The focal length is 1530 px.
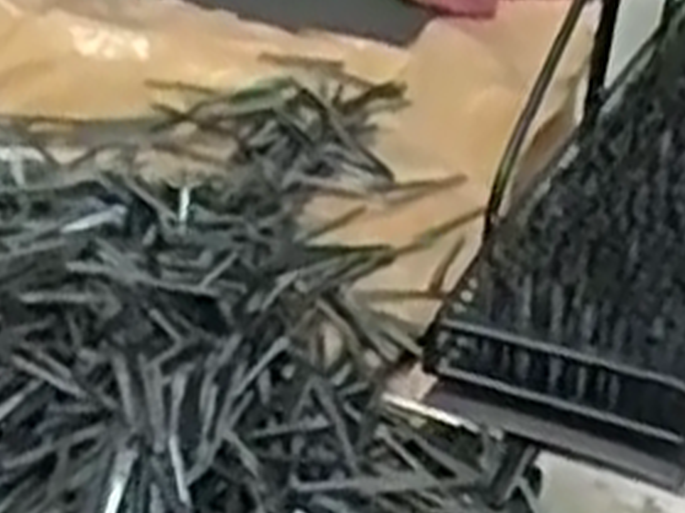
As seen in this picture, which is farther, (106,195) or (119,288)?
(106,195)

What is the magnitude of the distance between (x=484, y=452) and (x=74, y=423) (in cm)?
21.0

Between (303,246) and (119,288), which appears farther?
(303,246)

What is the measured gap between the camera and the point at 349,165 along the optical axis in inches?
41.44

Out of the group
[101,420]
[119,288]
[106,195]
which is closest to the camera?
[101,420]

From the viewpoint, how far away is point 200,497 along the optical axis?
2.252ft

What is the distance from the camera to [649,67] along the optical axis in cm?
101.7

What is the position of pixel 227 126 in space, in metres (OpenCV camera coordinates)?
(-0.081, -0.092, 1.093)

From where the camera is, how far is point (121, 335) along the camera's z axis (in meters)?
0.770

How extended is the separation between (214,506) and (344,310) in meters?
0.222

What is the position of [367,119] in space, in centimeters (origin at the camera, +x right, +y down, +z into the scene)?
(1.8, -10.2, 113.1)

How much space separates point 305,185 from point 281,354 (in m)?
0.238

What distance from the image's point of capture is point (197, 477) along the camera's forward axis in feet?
2.274

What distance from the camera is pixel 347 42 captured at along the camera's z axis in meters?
1.204

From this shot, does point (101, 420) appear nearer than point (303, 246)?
Yes

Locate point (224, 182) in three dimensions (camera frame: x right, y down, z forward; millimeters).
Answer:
(-76, -48, 1003)

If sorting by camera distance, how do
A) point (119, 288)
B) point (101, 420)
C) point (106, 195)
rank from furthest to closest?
point (106, 195)
point (119, 288)
point (101, 420)

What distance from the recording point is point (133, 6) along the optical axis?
1242 millimetres

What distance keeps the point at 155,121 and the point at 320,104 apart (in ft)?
0.395

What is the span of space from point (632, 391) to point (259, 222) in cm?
29.0

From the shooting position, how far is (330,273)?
0.915 m

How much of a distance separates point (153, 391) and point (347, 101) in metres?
0.462

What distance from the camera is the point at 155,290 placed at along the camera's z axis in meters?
0.830
